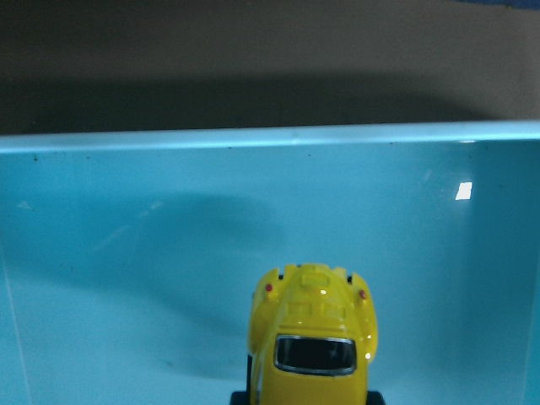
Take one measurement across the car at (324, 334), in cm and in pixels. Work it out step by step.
Physical span ≈ 4.6 cm
Opposite edges: (249, 334), (377, 334)
Apparent span = 377 - 249 = 128 px
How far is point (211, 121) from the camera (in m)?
0.208
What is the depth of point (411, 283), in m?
0.216
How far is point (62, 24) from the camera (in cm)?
20.2
